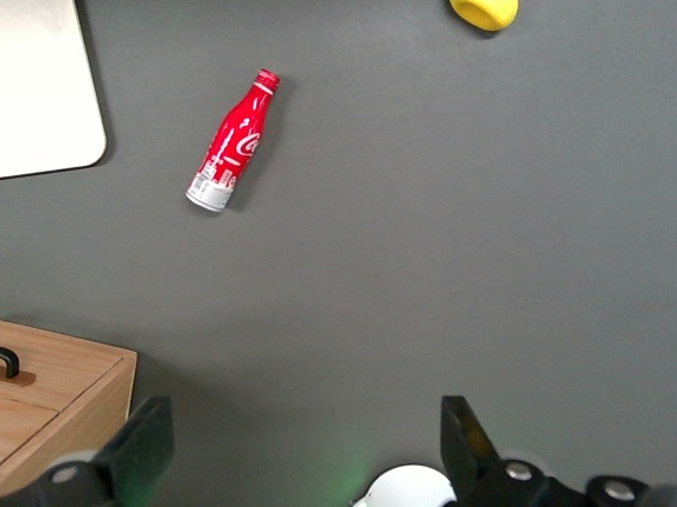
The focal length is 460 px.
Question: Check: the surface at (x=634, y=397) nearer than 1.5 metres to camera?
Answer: Yes

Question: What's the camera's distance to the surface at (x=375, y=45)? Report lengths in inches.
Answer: 22.8 inches

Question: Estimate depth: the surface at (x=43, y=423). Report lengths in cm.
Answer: 47.5 centimetres

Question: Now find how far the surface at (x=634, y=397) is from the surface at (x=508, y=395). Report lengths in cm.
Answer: 18.9 centimetres

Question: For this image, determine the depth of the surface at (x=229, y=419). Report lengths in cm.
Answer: 68.5 centimetres

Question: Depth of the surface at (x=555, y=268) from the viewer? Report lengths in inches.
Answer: 25.2 inches

